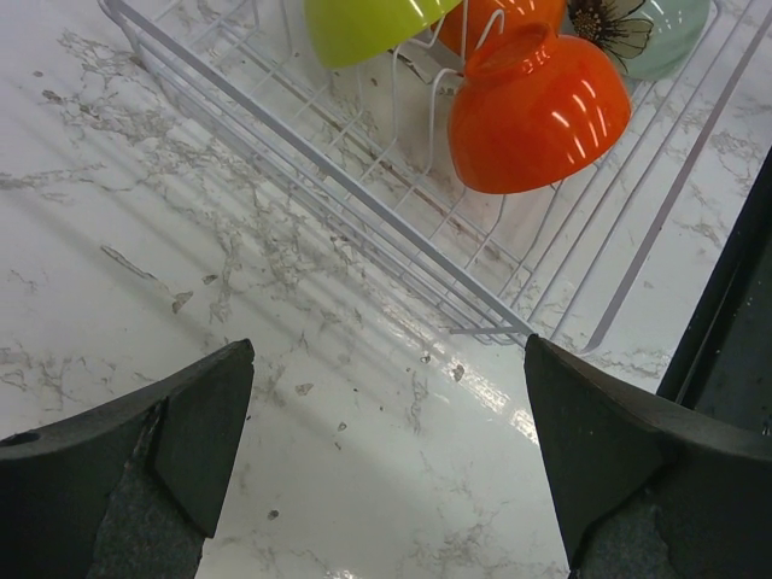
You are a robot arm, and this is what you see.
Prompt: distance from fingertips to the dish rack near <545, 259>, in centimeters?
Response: Distance is 24.4 centimeters.

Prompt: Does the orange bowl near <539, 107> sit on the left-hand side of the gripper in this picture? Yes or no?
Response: no

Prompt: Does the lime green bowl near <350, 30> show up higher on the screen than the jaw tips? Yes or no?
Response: Yes.

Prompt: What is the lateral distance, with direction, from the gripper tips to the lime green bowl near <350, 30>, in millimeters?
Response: I'd say 21 millimeters to the left.

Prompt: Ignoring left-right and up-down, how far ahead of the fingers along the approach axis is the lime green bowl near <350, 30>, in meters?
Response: That'd be 0.192 meters.

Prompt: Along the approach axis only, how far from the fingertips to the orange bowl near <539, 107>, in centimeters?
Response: I'd say 15.1 centimeters.

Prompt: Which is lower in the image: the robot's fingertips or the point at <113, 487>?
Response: In the image, the point at <113, 487> appears lower than the robot's fingertips.

